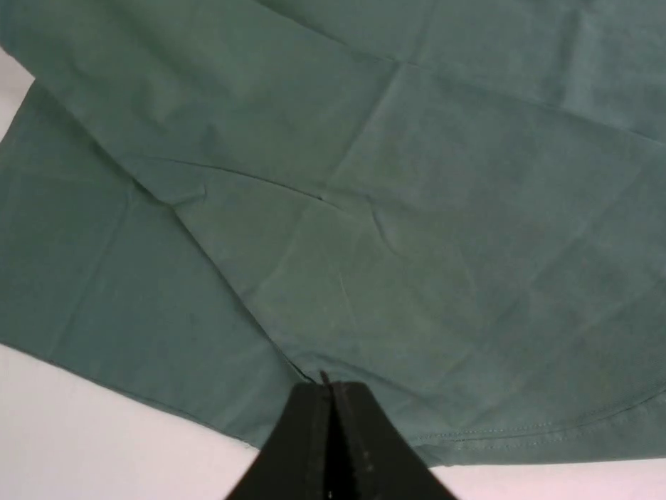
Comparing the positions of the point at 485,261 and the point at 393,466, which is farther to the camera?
the point at 485,261

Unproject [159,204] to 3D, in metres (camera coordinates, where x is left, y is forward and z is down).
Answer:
(0.121, 0.447, -0.032)

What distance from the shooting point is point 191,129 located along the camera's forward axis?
463mm

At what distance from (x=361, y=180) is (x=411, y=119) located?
0.047 meters

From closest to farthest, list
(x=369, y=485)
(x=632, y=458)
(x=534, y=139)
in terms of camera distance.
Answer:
(x=369, y=485) < (x=632, y=458) < (x=534, y=139)

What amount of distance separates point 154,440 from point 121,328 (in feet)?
0.263

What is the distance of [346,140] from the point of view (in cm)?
40.3

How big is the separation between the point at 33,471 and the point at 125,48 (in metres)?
0.328

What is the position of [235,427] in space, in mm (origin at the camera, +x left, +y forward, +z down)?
(54, 354, 99)

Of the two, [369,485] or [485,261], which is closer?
[369,485]

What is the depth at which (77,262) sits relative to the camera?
1.491 ft

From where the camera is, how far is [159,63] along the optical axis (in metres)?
0.502

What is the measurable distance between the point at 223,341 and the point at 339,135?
5.75 inches

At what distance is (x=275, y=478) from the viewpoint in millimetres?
81

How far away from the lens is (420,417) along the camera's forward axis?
0.320m

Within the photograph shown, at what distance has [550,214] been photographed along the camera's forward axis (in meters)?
0.334

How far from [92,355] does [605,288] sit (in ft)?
1.010

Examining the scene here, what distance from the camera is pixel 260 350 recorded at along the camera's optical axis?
14.54 inches

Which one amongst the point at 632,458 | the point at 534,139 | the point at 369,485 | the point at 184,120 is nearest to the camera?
the point at 369,485

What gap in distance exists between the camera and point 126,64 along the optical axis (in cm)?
51.8

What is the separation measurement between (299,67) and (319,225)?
12.3 centimetres

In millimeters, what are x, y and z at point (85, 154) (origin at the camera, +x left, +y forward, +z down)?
(193, 500, -75)

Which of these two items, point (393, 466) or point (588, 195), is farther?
point (588, 195)
